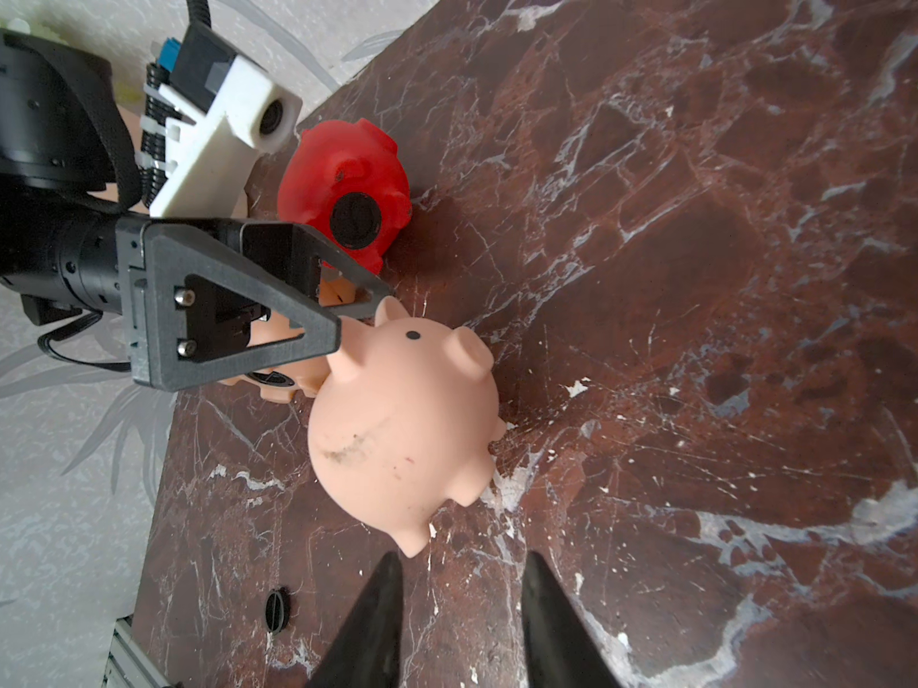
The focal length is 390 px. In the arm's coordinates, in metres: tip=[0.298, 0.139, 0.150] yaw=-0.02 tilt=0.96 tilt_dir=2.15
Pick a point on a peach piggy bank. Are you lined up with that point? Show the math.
Peach piggy bank: at (402, 429)
Where the gripper would land if lowered vertically: (632, 517)
Gap right in the image ≈ -0.070 m
Gap up in the image ≈ 0.038 m
Image right, in the arm's axes = (cos(yaw), sin(yaw)) = (cos(-0.02), sin(-0.02)) = (1.000, -0.020)
Image up, in the arm's axes = (-sin(yaw), cos(yaw)) = (0.020, 1.000)
Move = gap right × image right + gap up × image up = -0.070 × (1.000, -0.020) + 0.038 × (0.020, 1.000) = (-0.069, 0.039) m
Goal = tip + move = (0.298, 0.139) + (-0.069, 0.039) = (0.229, 0.178) m
Length of the move = √((-0.069)² + 0.039²) = 0.079 m
Lined up (within 0.02 m)? 0.079 ≥ 0.02, so no
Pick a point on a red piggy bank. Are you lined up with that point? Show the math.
Red piggy bank: at (337, 172)
Where the gripper would land if lowered vertically: (632, 517)
Gap right in the image ≈ -0.157 m
Gap up in the image ≈ 0.217 m
Image right, in the arm's axes = (cos(yaw), sin(yaw)) = (cos(-0.02), sin(-0.02)) = (1.000, -0.020)
Image up, in the arm's axes = (-sin(yaw), cos(yaw)) = (0.020, 1.000)
Move = gap right × image right + gap up × image up = -0.157 × (1.000, -0.020) + 0.217 × (0.020, 1.000) = (-0.153, 0.220) m
Goal = tip + move = (0.298, 0.139) + (-0.153, 0.220) = (0.145, 0.359) m
Length of the move = √((-0.153)² + 0.220²) = 0.268 m
Lined up (within 0.02 m)? 0.268 ≥ 0.02, so no
